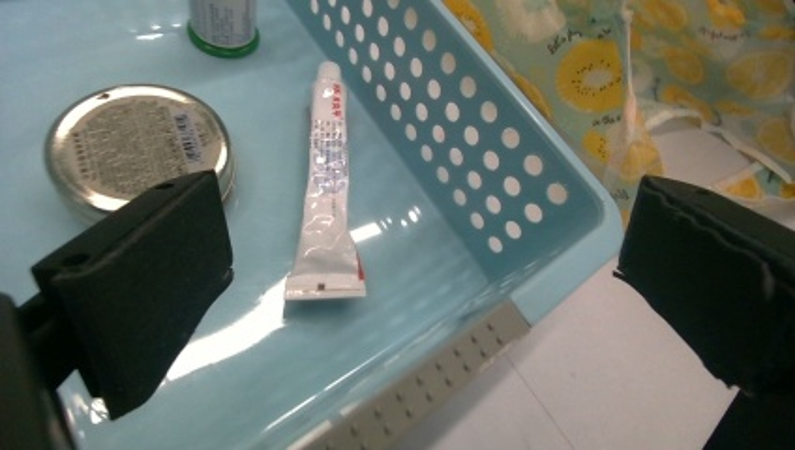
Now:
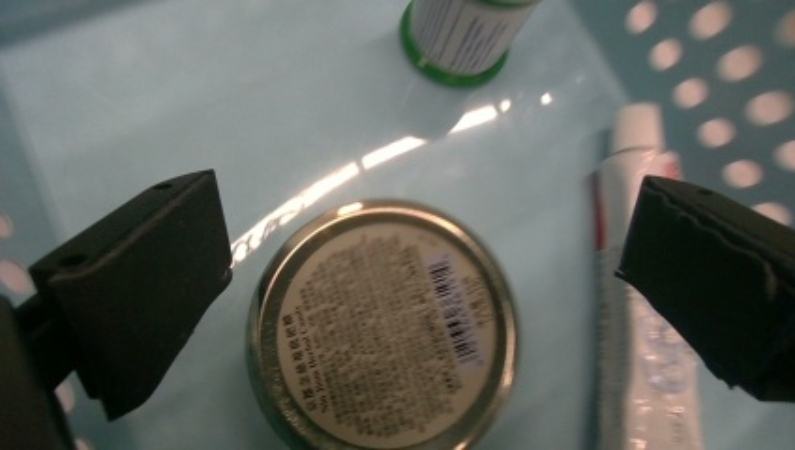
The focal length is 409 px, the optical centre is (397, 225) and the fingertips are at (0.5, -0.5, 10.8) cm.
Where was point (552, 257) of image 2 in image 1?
[281, 144]
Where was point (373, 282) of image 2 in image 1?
[137, 121]
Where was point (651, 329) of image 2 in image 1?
[321, 160]
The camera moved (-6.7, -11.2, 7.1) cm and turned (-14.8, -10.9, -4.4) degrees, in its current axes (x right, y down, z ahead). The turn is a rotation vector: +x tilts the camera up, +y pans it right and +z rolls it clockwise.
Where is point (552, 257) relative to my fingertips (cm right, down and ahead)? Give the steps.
Match in image 1: (281, 144)
Lens distortion: small
Corrected for the turn = (281, 144) rotated by (14.8, 10.9, 4.4) degrees = (366, 24)
Parallax in y = 24 − 257 = -233 px
Pixels from centre = 24 − 225 = -201 px
Depth = (focal length × move down − pixels from centre × move ahead) ÷ parallax = (409 × (-11.2) − (-201) × 7.1) ÷ (-233) = (-4580.8 − (-1427.1)) ÷ (-233) = -3153.7 ÷ (-233) = 13.5 cm
Right of the camera = (x − centre x) × depth ÷ focal length = (552 − 397) × 13.5 ÷ 409 = 5.1 cm
Down from the camera = (y − centre y) × depth ÷ focal length = (257 − 225) × 13.5 ÷ 409 = 1.1 cm
Offset = (right, down, depth) − fingertips = (5.1, 1.1, 13.5) − (0.5, -0.5, 10.8) = (4.6, 1.6, 2.7) cm
Is that point where the fingertips would close? no
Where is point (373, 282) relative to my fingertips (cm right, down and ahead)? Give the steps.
Match in image 1: (137, 121)
Lens distortion: small
Corrected for the turn = (137, 121) rotated by (14.8, 10.9, 4.4) degrees = (227, -3)
Parallax in y = -3 − 282 = -285 px
Pixels from centre = -3 − 225 = -228 px
Depth = (focal length × move down − pixels from centre × move ahead) ÷ parallax = (409 × (-11.2) − (-228) × 7.1) ÷ (-285) = (-4580.8 − (-1618.8)) ÷ (-285) = -2962 ÷ (-285) = 10.4 cm
Right of the camera = (x − centre x) × depth ÷ focal length = (373 − 397) × 10.4 ÷ 409 = -0.6 cm
Down from the camera = (y − centre y) × depth ÷ focal length = (282 − 225) × 10.4 ÷ 409 = 1.4 cm
Offset = (right, down, depth) − fingertips = (-0.6, 1.4, 10.4) − (0.5, -0.5, 10.8) = (-1.1, 1.9, -0.4) cm
Is that point where the fingertips would close? maybe
